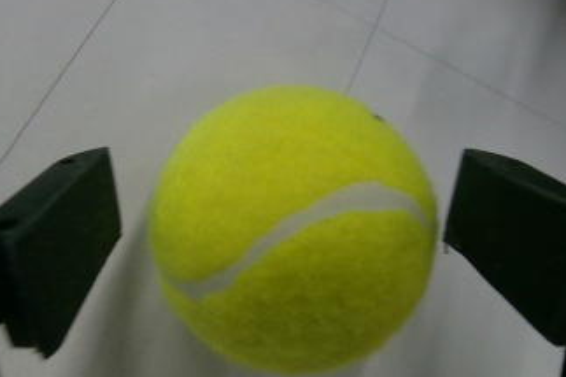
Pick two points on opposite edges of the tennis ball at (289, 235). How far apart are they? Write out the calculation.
Physical size ≈ 5.8 cm
Opposite edges: (208, 344), (379, 117)
Size in pixels = √((379 - 208)² + (344 - 117)²) = 284 px
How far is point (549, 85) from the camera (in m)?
0.17
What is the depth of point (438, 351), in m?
0.13
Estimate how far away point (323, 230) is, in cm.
6.4
